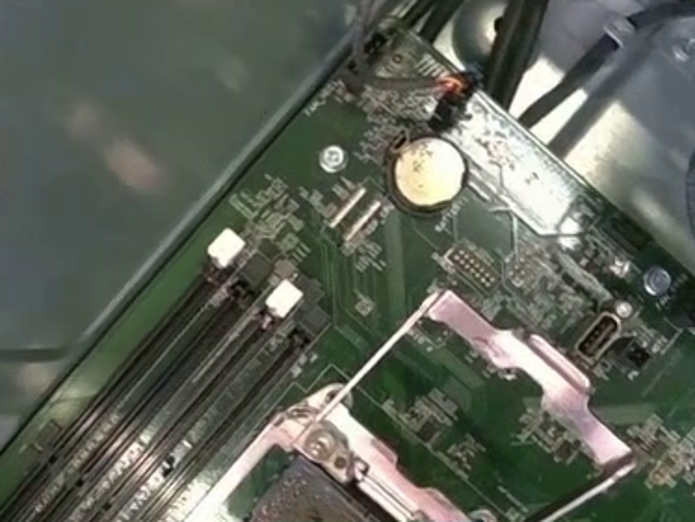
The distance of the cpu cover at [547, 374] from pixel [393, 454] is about 5 centimetres.
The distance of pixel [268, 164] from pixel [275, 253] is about 3 centimetres.
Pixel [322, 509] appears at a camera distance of 20 centimetres.
